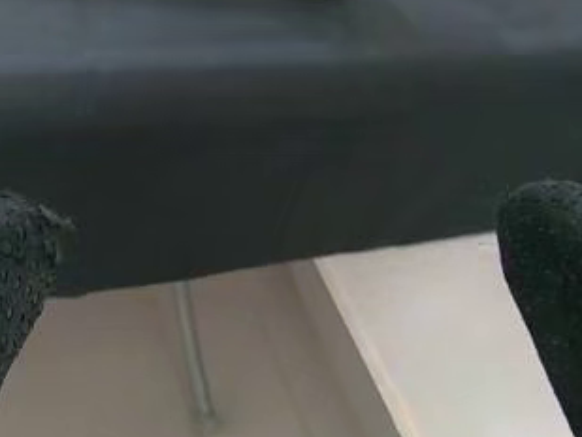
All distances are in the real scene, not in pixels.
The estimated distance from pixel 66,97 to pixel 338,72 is 101mm.
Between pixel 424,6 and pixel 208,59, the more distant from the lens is pixel 424,6.
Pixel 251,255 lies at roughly 325mm from the camera.
